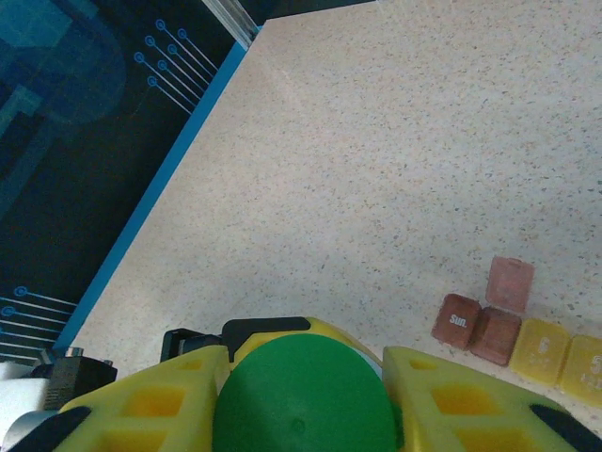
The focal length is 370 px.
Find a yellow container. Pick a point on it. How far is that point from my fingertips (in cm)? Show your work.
Where the fingertips would meet: at (307, 366), depth: about 9.3 cm
Yellow container: at (542, 343), depth: about 24.9 cm
Forward = object depth - fingertip depth = 24.9 - 9.3 = 15.6 cm
Right of the fingertips: about 16.3 cm
Down from the fingertips: about 4.3 cm
Distance = sqrt(forward^2 + right^2 + down^2) = sqrt(15.6^2 + 16.3^2 + 4.3^2) = 23.0 cm
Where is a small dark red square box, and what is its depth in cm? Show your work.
Position in the image: (456, 319)
Edges: (447, 342), (464, 296)
Apparent size = sqrt((464 - 447)^2 + (342 - 296)^2) = 49 px
Physical size: about 3.8 cm
Depth = focal length * physical size / apparent size = 370 * 3.8 / 49 = 28.7 cm
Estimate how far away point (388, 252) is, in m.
0.369
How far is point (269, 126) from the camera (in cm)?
56.9
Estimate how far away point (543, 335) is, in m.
0.250
